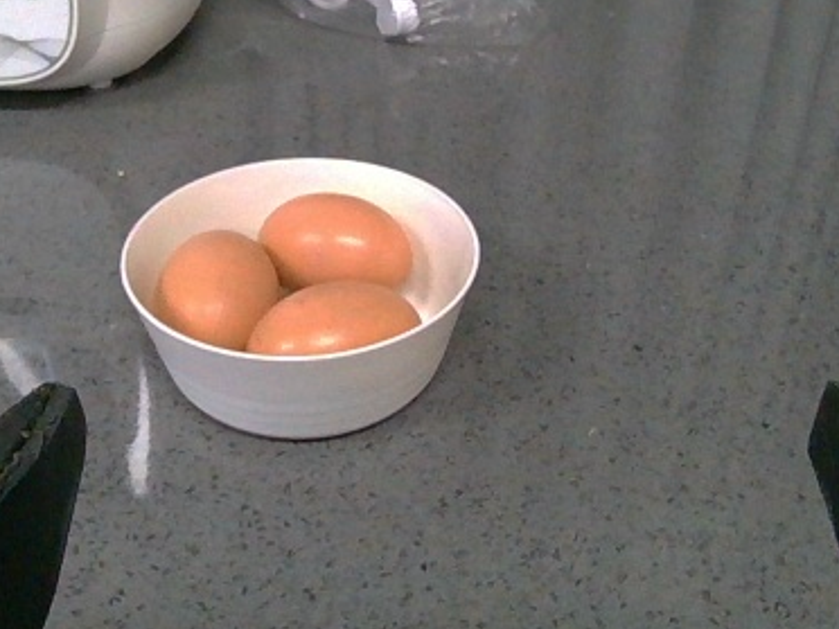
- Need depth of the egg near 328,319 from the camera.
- 27.4 cm
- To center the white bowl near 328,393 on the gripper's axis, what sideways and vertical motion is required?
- left 1.7 cm; down 11.0 cm
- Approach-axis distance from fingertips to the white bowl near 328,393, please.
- 12.6 cm
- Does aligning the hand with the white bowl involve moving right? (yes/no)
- no
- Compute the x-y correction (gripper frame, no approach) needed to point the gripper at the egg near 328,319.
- left 1.7 cm; down 9.7 cm
